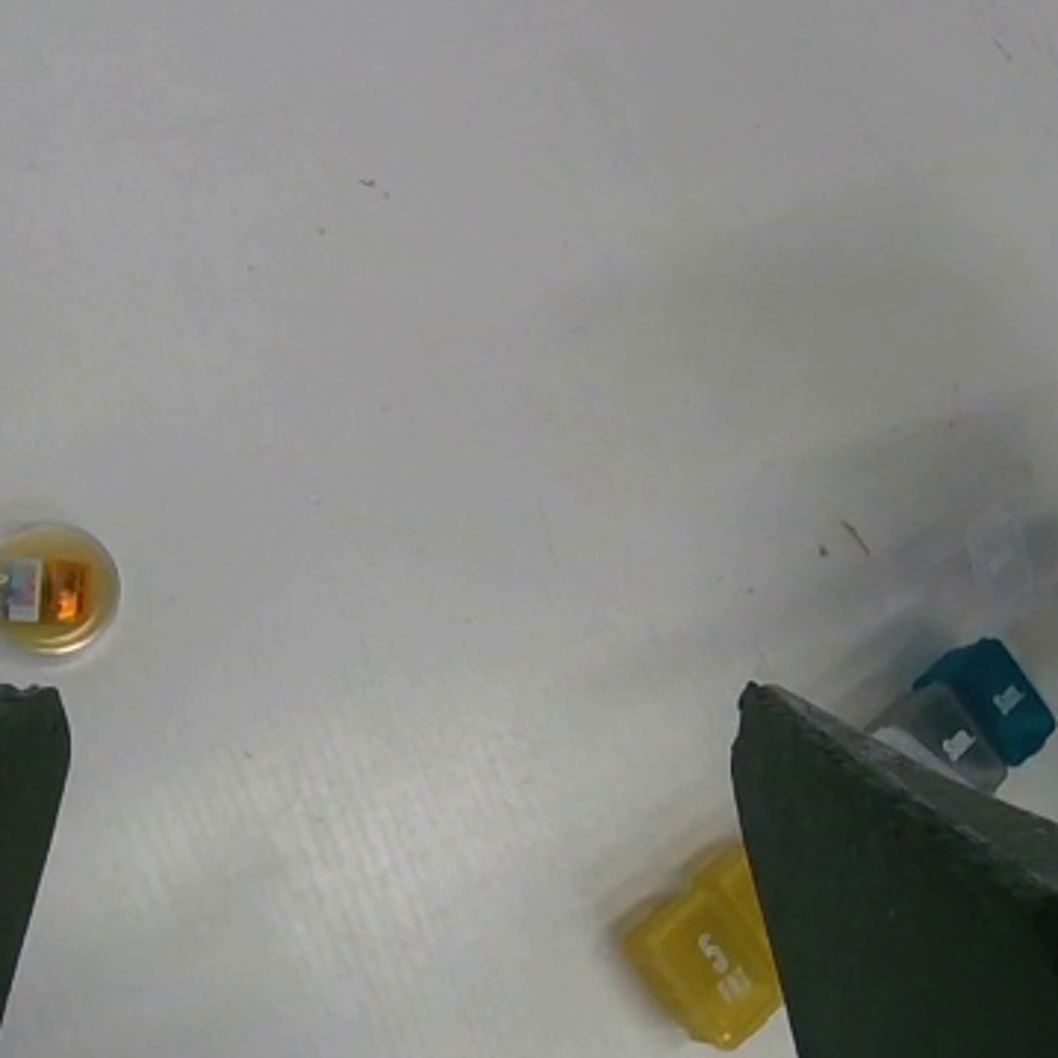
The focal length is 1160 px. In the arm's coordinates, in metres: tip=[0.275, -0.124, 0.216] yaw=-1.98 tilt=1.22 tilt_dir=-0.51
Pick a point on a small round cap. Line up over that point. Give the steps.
Small round cap: at (51, 587)
Spot straight below the gripper: (208, 848)
Error right in the image ≈ -0.050 m
Error up in the image ≈ 0.068 m
Image right, in the arm's axes = (cos(yaw), sin(yaw)) = (cos(-1.98), sin(-1.98)) = (-0.398, -0.917)
Image up, in the arm's axes = (-sin(yaw), cos(yaw)) = (0.917, -0.398)
Move = error right * image right + error up * image up = -0.050 * (-0.398, -0.917) + 0.068 * (0.917, -0.398) = (0.082, 0.019) m
New position = tip + move = (0.275, -0.124) + (0.082, 0.019) = (0.357, -0.105) m
Distance to move = sqrt(0.082^2 + 0.019^2) = 0.084 m
Already lined up (within 0.02 m)? 0.084 >= 0.02, so no
